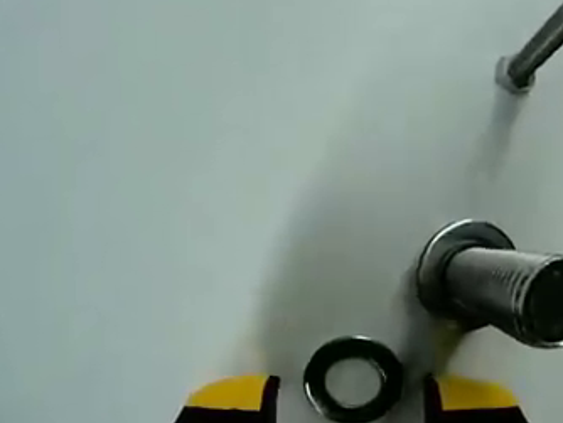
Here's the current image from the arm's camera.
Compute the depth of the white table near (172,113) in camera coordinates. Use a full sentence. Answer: The estimated depth of the white table near (172,113) from the camera is 145 millimetres.
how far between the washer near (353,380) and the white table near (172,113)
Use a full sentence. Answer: The estimated distance from the white table near (172,113) to the washer near (353,380) is 130 millimetres.
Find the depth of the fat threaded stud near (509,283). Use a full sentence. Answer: The distance from the camera to the fat threaded stud near (509,283) comes out to 60 millimetres.
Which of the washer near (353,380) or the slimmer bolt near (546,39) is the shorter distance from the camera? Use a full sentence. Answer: Comparing the washer near (353,380) and the slimmer bolt near (546,39), the smaller distance from the camera belongs to the slimmer bolt.
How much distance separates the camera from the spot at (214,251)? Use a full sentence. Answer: Along the camera's viewing axis, the spot at (214,251) is 137 millimetres out.
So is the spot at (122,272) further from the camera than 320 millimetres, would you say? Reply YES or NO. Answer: NO
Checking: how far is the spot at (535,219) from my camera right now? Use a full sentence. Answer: From the viewpoint of this photo, the spot at (535,219) is 114 millimetres away.
